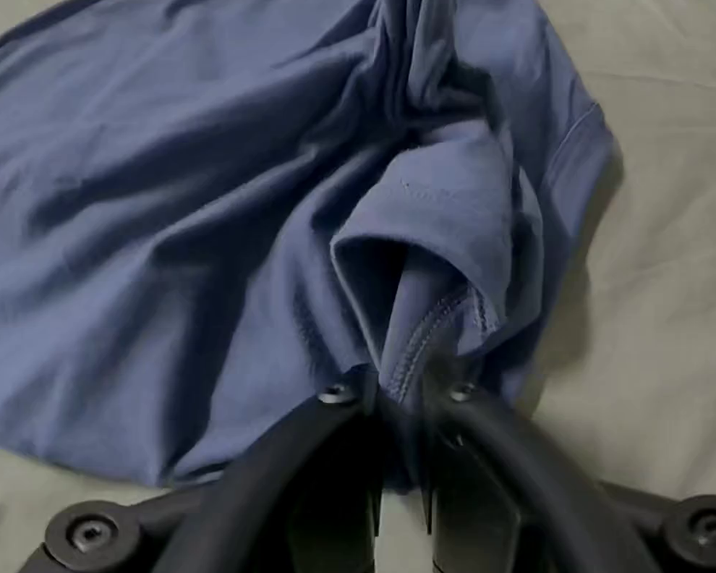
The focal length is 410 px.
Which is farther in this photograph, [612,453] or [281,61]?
[281,61]

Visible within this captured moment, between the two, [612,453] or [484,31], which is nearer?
[612,453]

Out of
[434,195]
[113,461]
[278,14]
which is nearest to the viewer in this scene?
[434,195]

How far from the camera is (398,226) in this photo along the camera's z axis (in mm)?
104

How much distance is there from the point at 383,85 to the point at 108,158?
125 mm

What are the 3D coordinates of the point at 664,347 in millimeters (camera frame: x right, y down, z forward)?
(107, 28, 120)

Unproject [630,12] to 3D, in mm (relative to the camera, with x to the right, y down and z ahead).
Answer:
(171, -165, 177)

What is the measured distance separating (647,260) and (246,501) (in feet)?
0.495

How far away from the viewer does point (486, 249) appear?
10.4 cm

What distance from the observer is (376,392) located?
96mm

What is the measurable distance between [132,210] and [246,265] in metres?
0.055

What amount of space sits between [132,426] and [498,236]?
0.140 m

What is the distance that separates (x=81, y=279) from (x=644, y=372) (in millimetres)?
218

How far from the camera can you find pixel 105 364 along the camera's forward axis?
0.139 meters

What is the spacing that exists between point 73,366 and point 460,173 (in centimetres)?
15.8

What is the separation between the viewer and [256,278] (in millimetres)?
149

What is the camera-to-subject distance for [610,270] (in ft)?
0.435

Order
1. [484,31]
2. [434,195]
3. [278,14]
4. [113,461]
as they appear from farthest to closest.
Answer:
[278,14], [484,31], [113,461], [434,195]

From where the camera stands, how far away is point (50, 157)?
16.9 cm

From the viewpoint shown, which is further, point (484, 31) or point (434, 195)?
point (484, 31)

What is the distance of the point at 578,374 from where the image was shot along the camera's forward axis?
123 millimetres

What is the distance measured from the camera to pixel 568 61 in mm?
152

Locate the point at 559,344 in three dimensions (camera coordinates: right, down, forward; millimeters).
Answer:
(66, 22, 128)
